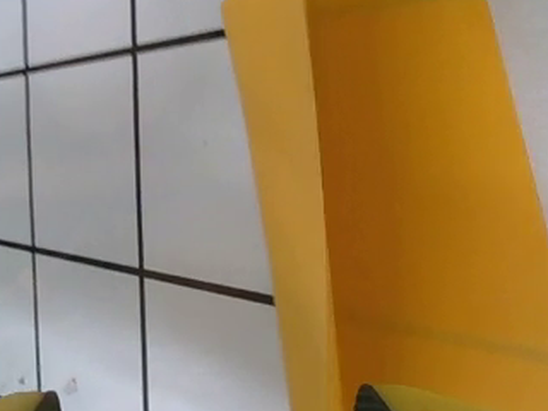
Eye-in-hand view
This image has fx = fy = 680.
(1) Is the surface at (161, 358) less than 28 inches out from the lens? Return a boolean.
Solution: True
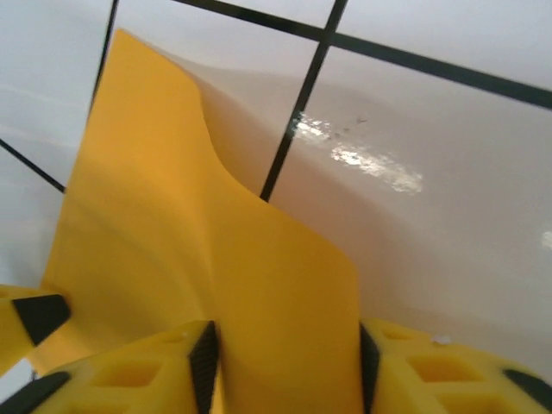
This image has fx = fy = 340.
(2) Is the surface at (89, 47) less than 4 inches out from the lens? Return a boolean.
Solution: False
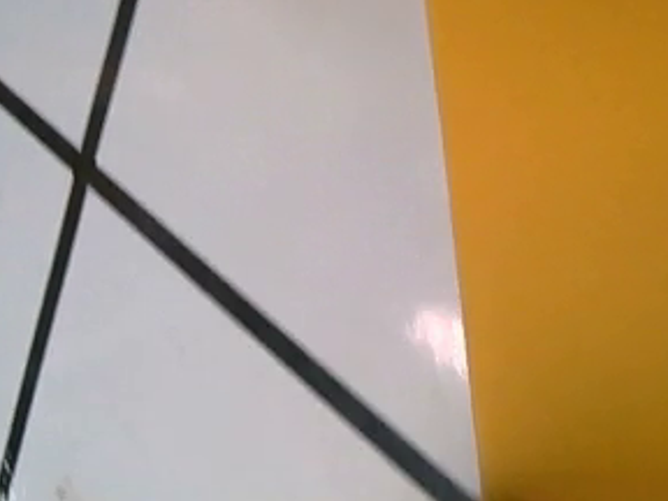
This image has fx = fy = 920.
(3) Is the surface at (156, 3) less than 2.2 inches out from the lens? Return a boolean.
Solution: False
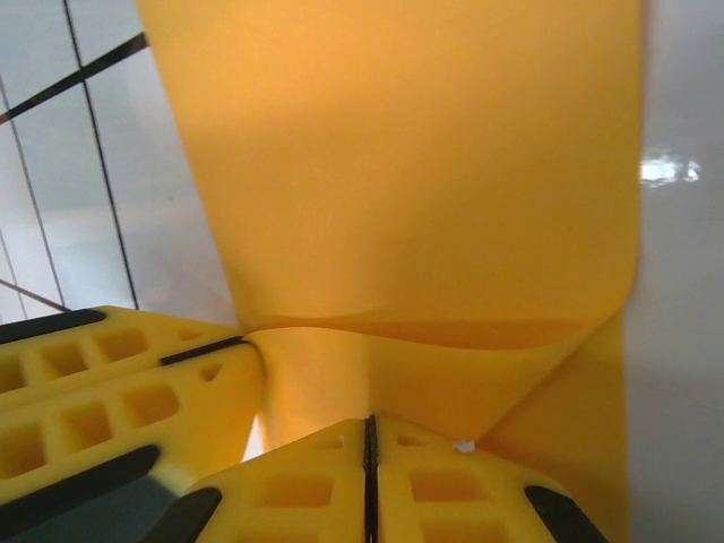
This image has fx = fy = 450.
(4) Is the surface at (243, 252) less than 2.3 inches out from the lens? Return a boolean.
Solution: False
